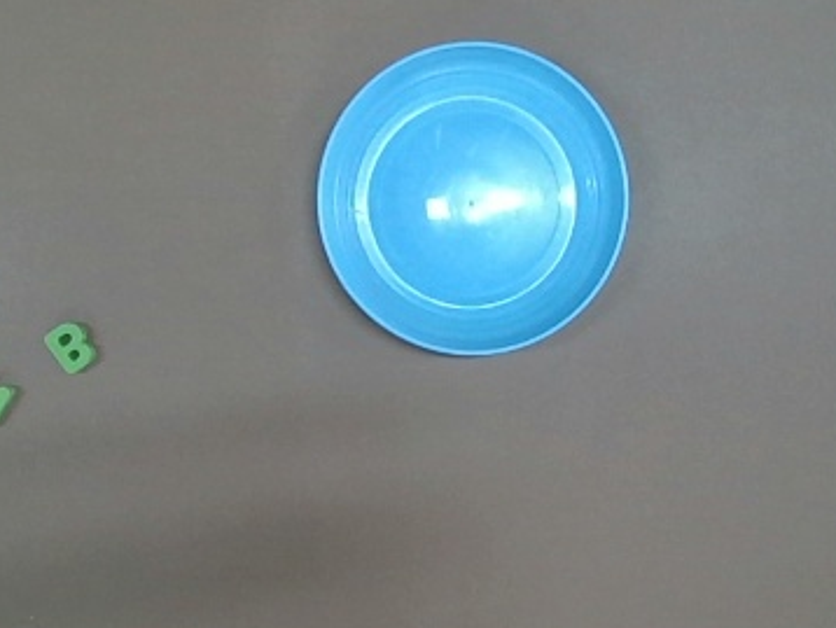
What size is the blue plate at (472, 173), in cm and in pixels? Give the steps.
Actual size ≈ 19.6 cm
Opposite edges: (472, 43), (472, 353)
Size in the image = 353 - 43 = 310 px
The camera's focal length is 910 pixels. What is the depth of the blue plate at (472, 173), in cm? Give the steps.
Distance = focal length · actual size / size in the image = 910 · 19.6 / 310 = 57.5 cm
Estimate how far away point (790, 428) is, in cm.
60.5
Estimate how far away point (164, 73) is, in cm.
59.1
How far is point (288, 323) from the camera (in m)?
0.603
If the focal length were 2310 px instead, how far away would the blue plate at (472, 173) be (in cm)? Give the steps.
Distance = focal length · actual size / size in the image = 2310 · 19.6 / 310 = 146.1 cm
